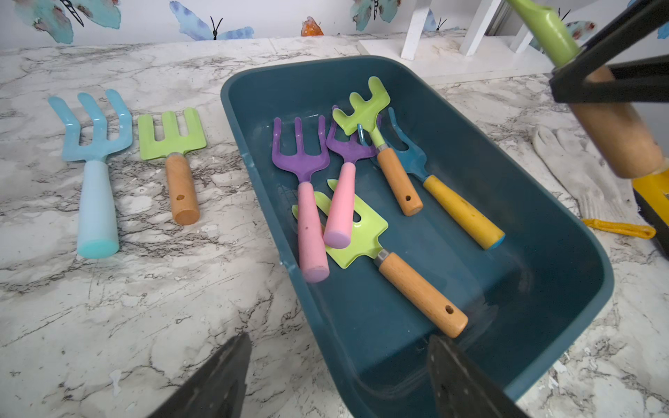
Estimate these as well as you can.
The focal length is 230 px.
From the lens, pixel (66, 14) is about three hundred fifty-two millimetres away.
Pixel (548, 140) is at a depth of three hundred seventy-nine millimetres.
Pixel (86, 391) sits one hundred fifty-nine millimetres from the camera.
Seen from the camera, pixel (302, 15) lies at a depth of four hundred ninety-three millimetres.
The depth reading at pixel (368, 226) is two hundred forty-five millimetres.
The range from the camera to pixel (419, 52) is four hundred eighty-two millimetres.
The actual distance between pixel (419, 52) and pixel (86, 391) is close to six hundred thirty millimetres.
